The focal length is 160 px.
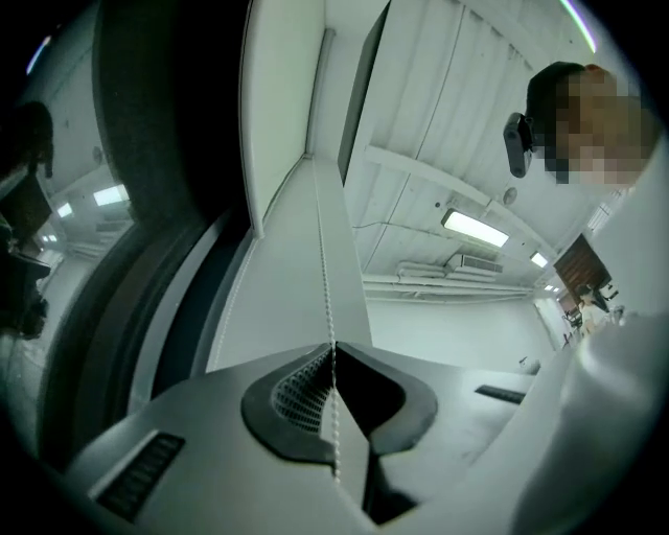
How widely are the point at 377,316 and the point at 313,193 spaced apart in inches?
78.67

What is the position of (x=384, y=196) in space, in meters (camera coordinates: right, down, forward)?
(0.503, -0.716, 1.526)

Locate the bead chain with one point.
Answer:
(324, 266)

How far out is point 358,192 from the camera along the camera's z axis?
1487 millimetres

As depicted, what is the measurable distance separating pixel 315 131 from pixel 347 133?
0.437 m

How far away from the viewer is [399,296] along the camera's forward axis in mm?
2272

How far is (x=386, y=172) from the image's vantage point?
1337 mm

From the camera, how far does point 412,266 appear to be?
7.299 feet

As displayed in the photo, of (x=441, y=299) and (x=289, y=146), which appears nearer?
(x=289, y=146)

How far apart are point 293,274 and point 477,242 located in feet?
9.376

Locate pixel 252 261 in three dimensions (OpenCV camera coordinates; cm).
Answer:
(-16.2, -0.8, 28.6)

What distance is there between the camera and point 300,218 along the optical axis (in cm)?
40.5

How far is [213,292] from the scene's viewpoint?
197 mm

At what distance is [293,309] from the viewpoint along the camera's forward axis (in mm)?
239

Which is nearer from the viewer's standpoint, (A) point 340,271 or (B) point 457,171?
(A) point 340,271

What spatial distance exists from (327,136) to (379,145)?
587mm

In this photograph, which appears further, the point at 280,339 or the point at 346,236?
the point at 346,236

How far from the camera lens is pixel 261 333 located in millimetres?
205
